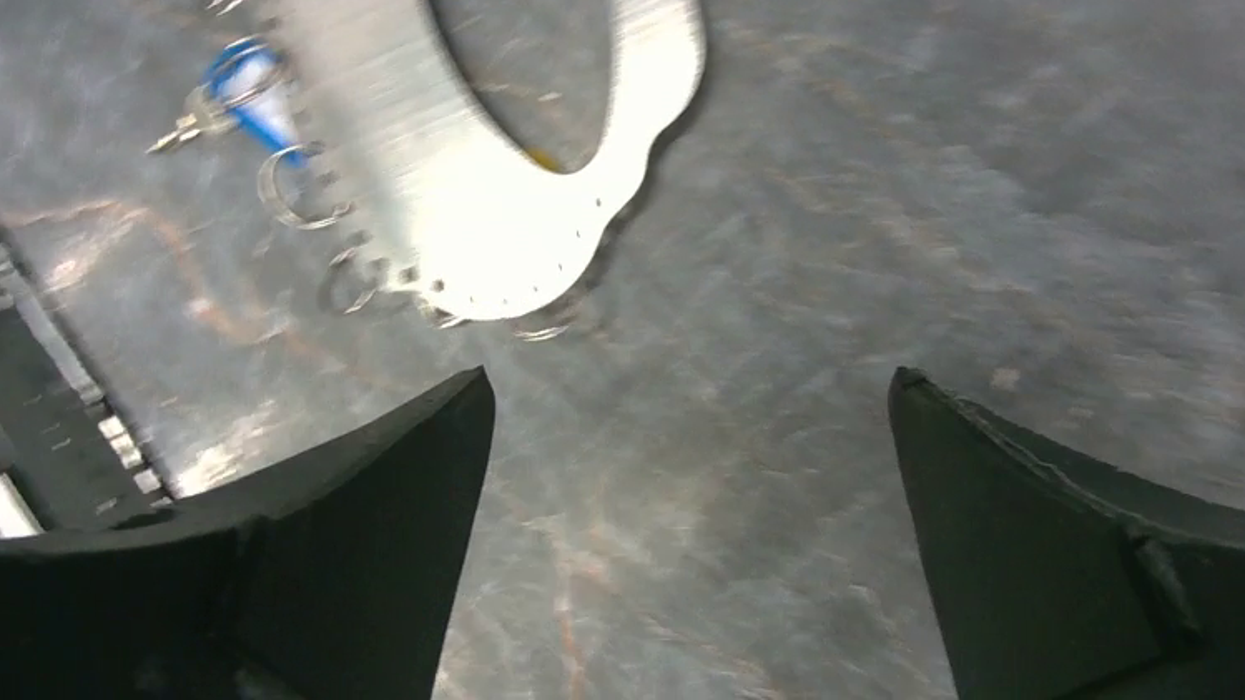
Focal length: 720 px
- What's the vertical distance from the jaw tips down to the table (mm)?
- 45 mm.
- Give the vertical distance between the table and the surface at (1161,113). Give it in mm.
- 0 mm.
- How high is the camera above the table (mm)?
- 191 mm.
